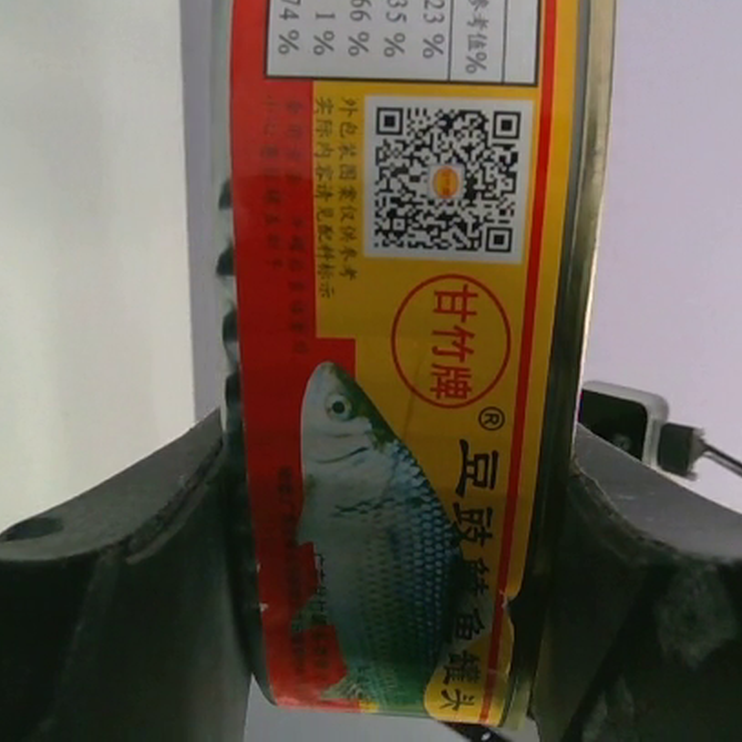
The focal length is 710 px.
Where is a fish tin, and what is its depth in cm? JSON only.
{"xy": [416, 13], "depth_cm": 7.6}
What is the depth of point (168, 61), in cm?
64.4
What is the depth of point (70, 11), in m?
0.514
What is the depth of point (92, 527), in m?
0.074
